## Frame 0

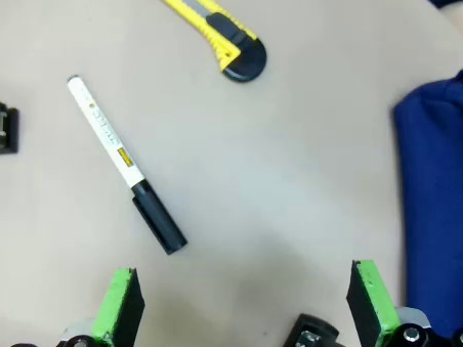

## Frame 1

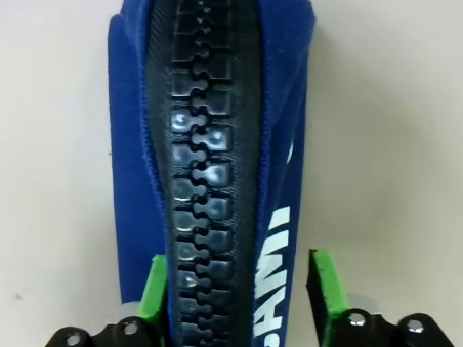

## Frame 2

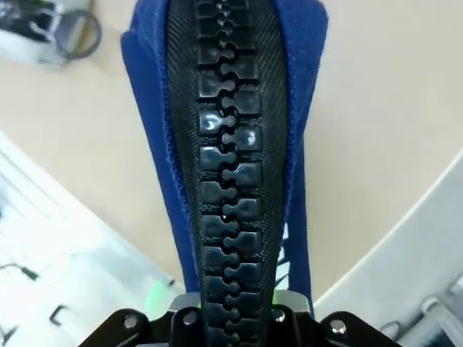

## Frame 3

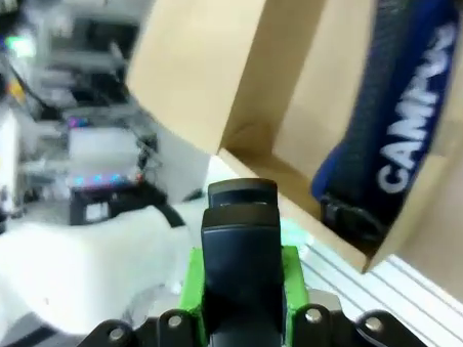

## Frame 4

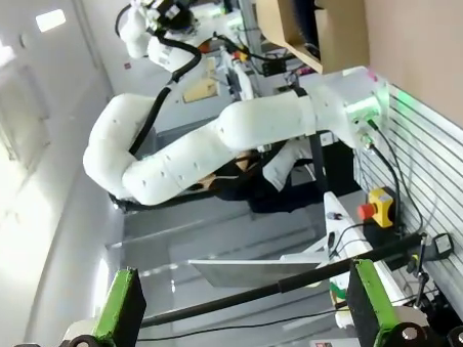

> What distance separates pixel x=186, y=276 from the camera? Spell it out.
three hundred sixty-nine centimetres
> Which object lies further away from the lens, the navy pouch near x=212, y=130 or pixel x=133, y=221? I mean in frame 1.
pixel x=133, y=221
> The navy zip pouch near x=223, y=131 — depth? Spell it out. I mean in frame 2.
eight centimetres
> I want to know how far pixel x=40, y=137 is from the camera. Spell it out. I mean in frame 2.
thirty-five centimetres
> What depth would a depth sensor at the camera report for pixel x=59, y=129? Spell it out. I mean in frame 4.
three hundred fifty-one centimetres
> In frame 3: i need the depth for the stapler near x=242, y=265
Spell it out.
twelve centimetres
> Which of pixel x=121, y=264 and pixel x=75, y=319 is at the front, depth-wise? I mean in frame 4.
pixel x=75, y=319
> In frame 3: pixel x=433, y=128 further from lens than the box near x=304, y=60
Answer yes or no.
no
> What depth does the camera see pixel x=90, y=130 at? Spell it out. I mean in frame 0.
twenty-four centimetres
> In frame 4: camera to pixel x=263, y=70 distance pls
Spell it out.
two hundred thirty-four centimetres
